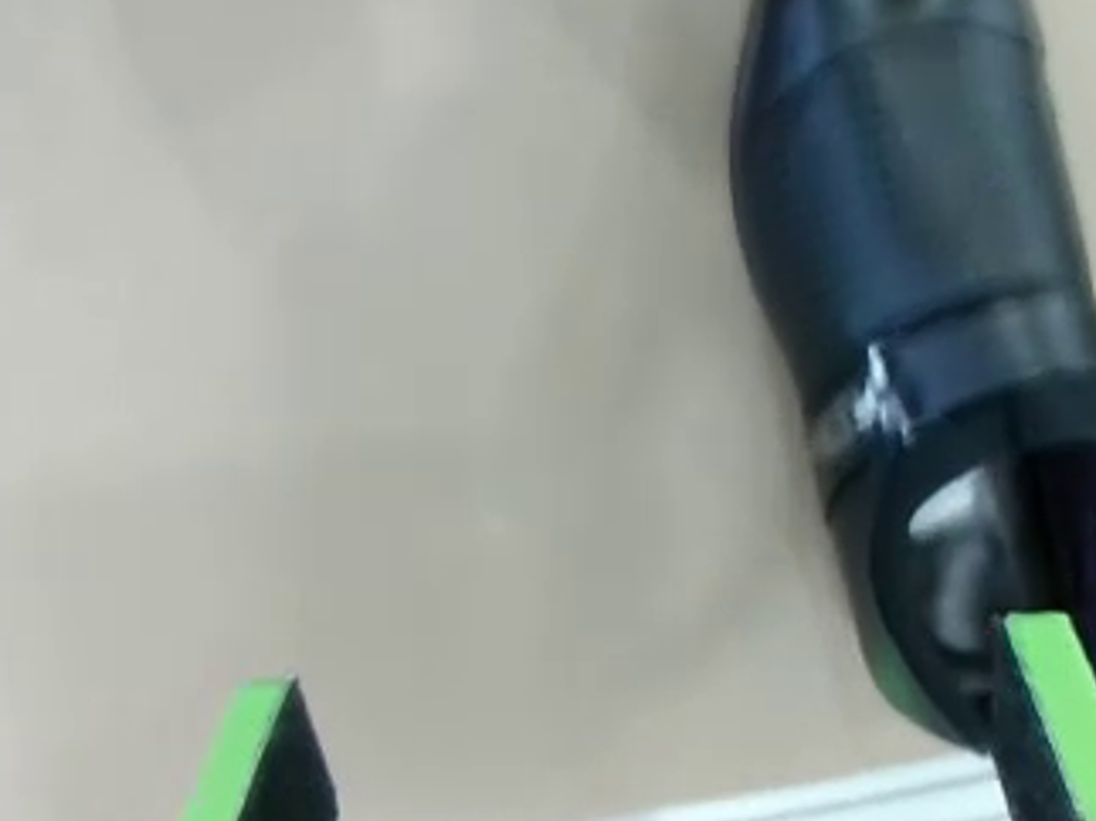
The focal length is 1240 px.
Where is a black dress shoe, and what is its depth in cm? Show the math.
Position in the image: (907, 215)
Edges: (771, 323), (1085, 249)
Span in the image = √((1085 − 771)² + (323 − 249)²) = 323 px
Real span ≈ 8.9 cm
Distance = focal length × real span ÷ span in the image = 1240 × 8.9 ÷ 323 = 34.2 cm
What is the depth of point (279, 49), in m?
0.340
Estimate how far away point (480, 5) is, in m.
0.343
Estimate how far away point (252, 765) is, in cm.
11.9
